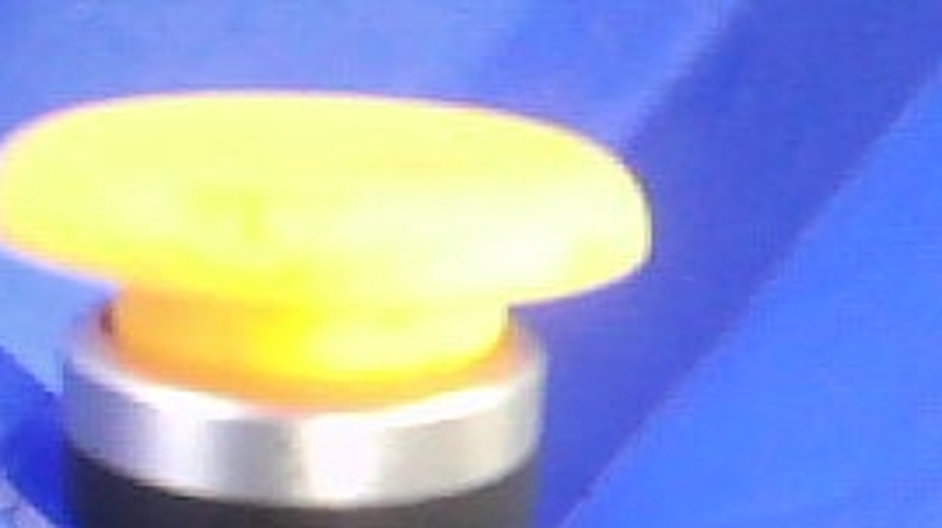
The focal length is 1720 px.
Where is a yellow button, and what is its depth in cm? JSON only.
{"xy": [299, 246], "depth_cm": 9.2}
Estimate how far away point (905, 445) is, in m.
0.263
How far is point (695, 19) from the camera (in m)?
0.423
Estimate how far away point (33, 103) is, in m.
0.366
